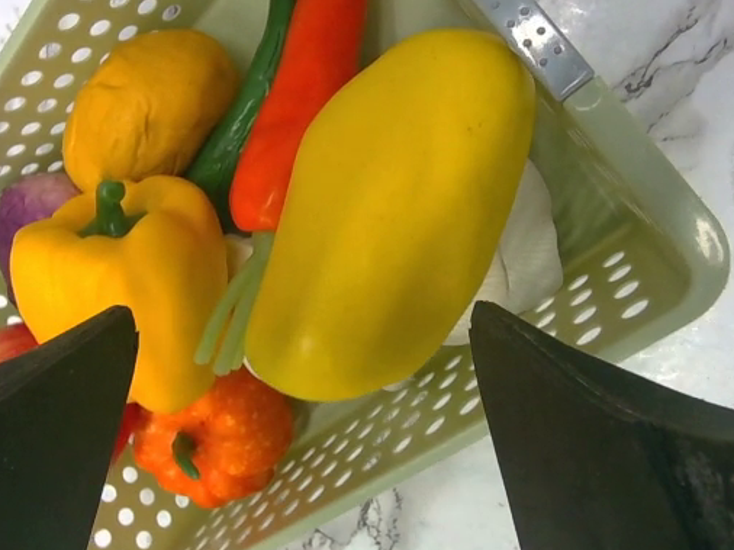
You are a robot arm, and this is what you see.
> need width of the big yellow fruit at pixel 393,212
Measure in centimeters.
6.1
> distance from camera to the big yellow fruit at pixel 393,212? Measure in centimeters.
14.3
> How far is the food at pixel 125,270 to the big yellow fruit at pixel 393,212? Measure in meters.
0.091
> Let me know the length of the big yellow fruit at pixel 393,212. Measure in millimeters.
109
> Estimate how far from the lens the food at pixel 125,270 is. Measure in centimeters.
18.1
